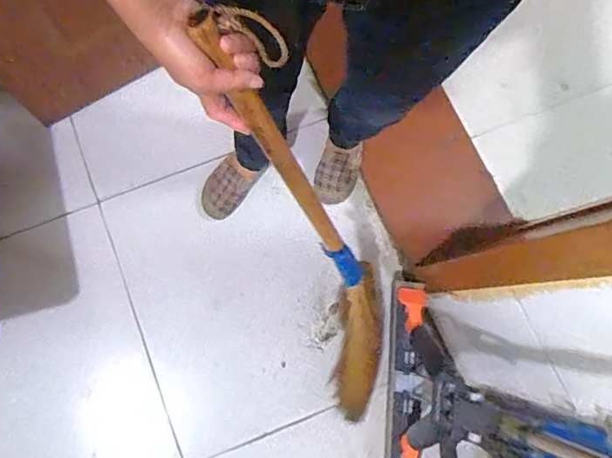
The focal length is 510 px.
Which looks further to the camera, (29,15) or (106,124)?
(106,124)

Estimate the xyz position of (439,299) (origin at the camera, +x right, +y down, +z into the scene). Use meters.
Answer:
(0.262, 0.139, 1.101)

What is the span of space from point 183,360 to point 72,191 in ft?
1.568

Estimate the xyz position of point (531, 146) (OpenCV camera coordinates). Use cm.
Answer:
(56.6, -21.6, 138.9)

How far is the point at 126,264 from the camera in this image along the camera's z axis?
3.708 feet

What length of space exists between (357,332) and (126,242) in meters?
0.556

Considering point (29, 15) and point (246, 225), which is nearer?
point (29, 15)

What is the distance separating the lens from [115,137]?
117.6 centimetres

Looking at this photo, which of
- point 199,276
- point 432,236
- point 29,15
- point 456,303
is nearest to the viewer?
point 29,15

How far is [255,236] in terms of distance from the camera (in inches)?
47.38

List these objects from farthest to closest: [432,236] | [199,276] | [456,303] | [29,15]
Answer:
1. [432,236]
2. [199,276]
3. [456,303]
4. [29,15]

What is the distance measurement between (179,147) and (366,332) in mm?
607

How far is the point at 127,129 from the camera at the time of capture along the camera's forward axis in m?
1.185

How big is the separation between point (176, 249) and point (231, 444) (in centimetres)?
43.6

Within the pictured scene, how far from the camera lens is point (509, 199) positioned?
1.354 meters

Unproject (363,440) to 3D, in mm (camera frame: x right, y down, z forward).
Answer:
(117, 457, 1193)

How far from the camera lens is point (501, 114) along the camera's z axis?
1407mm

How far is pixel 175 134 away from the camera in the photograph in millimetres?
1191

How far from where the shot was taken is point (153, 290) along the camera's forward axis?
113.4 cm

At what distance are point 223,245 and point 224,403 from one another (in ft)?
1.133

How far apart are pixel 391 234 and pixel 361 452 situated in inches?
19.12

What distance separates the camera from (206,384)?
1.136 m

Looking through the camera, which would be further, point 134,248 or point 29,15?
point 134,248
